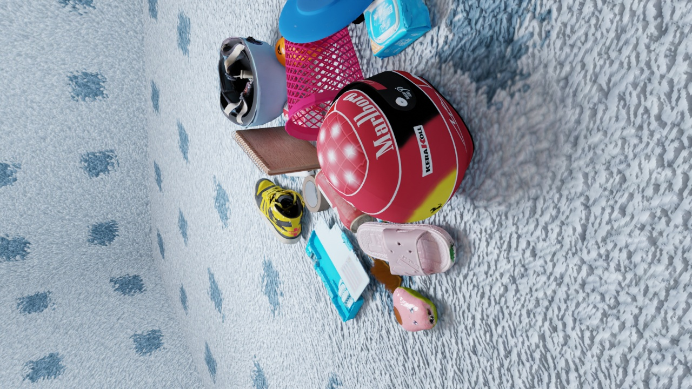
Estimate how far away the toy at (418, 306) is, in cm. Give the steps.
Opposite edges: (393, 309), (436, 309)
Physical size across the view ~ 8.2 cm
Apparent size = 436 - 393 = 43 px
Focal length ~ 500 px
Distance = focal length * physical size / apparent size = 500 * 8.2 / 43 = 95.3 cm
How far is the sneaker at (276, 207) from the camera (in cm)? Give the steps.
Opposite edges: (258, 180), (299, 239)
Physical size across the view ~ 19.8 cm
Apparent size = sqrt((299 - 258)**2 + (239 - 180)**2) = 72 px
Distance = focal length * physical size / apparent size = 500 * 19.8 / 72 = 137.5 cm
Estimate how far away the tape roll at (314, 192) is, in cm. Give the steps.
Opposite edges: (305, 176), (323, 210)
Physical size across the view ~ 9.5 cm
Apparent size = sqrt((323 - 305)**2 + (210 - 176)**2) = 38 px
Distance = focal length * physical size / apparent size = 500 * 9.5 / 38 = 125.0 cm
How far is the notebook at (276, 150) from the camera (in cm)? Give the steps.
Opposite edges: (233, 132), (319, 168)
Physical size across the view ~ 22.7 cm
Apparent size = sqrt((319 - 233)**2 + (168 - 132)**2) = 93 px
Distance = focal length * physical size / apparent size = 500 * 22.7 / 93 = 122.0 cm
